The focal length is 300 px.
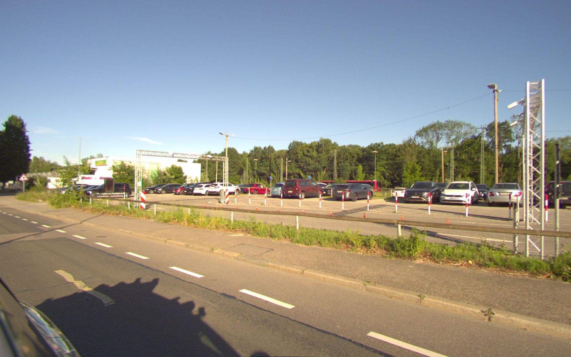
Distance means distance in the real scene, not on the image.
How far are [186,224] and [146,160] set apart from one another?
72.8 meters

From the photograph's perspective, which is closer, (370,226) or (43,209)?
(370,226)

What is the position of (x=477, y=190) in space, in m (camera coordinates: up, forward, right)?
(-0.89, 20.34, 13.45)

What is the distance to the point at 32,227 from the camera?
456 inches

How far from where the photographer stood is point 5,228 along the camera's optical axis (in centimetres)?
1133

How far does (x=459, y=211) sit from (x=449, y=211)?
435 mm

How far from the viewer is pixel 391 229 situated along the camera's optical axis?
9.72 metres

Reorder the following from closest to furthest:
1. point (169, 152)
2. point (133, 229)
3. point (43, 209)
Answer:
point (133, 229) → point (169, 152) → point (43, 209)

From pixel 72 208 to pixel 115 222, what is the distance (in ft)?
33.9

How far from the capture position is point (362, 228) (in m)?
9.78

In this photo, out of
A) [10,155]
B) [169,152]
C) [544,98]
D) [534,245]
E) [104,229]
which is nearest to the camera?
[544,98]

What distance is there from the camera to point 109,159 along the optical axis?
7039cm

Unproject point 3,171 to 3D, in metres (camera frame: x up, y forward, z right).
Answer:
(1.07, 56.18, -52.52)

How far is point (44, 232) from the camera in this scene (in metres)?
10.4

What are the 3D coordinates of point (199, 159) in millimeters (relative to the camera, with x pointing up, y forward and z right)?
(1275, 20914, -5718)

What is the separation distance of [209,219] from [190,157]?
935 centimetres

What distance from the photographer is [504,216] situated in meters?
12.8

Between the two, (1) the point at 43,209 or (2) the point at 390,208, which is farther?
(1) the point at 43,209

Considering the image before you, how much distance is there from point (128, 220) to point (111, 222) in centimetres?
84

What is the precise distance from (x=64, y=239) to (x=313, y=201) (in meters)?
18.1

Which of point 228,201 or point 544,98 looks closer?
point 544,98

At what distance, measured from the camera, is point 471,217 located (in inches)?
499

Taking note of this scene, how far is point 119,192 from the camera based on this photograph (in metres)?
28.0
